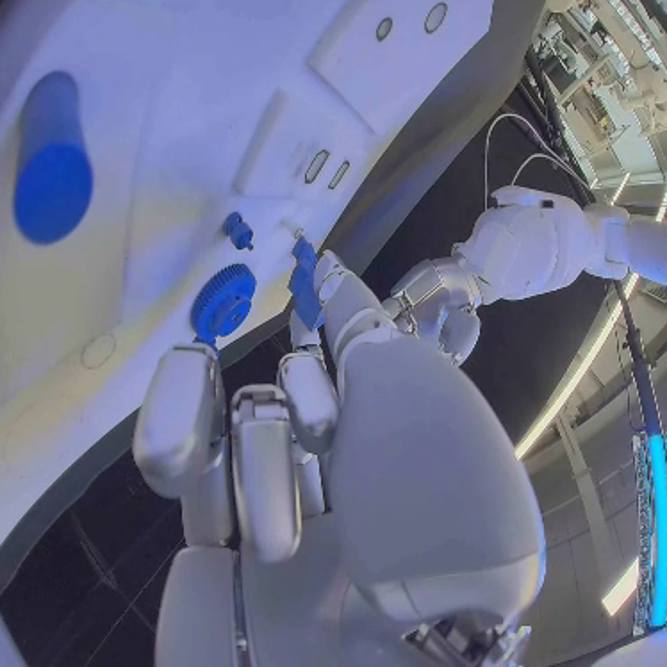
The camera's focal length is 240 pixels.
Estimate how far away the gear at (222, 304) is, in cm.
17.3
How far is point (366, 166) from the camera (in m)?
0.223
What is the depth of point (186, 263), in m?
0.117
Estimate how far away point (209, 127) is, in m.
0.071
